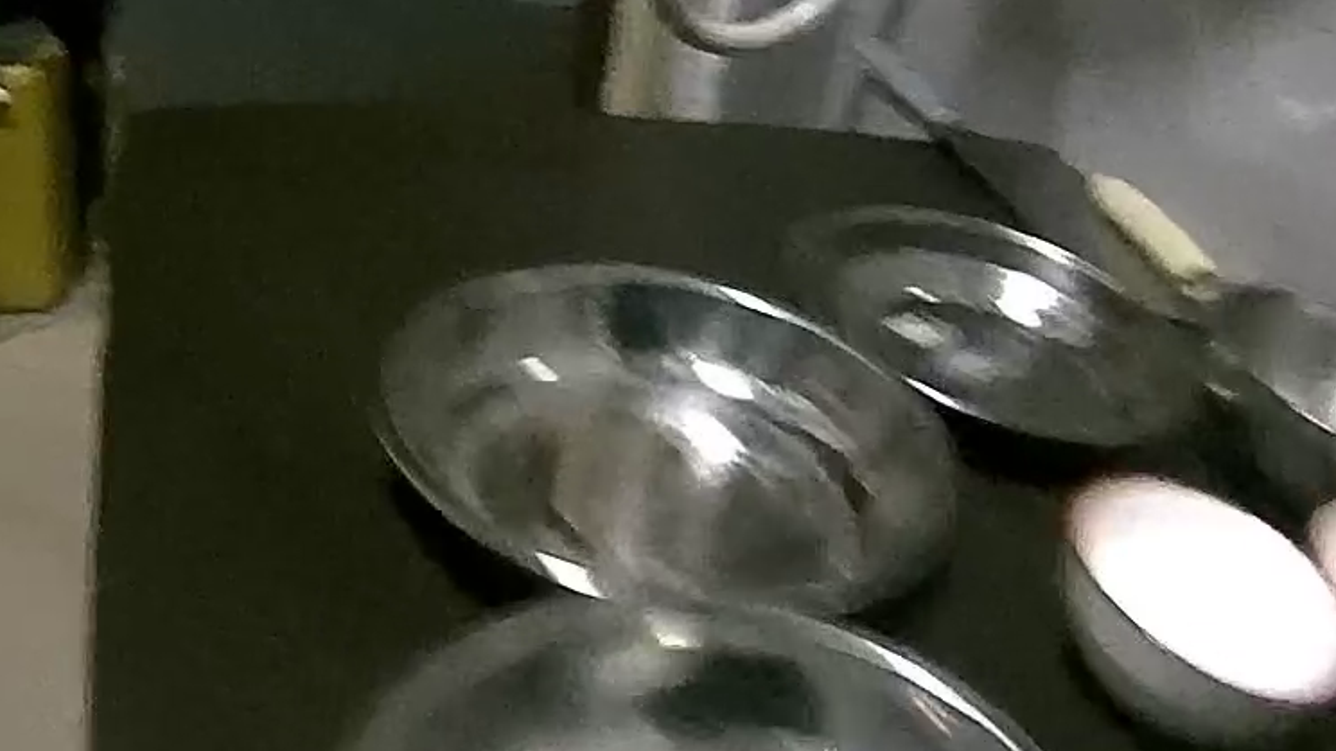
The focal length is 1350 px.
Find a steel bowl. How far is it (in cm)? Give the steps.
Position in the image: (634, 433)
Edge pixels: (379, 415), (953, 457)
Size in pixels = √((953 - 379)² + (457 - 415)²) = 576 px
Actual size ≈ 16.4 cm
Depth = focal length · actual size / size in pixels = 1350 · 16.4 / 576 = 38.4 cm
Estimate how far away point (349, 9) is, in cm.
119.2
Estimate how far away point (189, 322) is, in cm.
43.9
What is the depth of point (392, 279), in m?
0.475
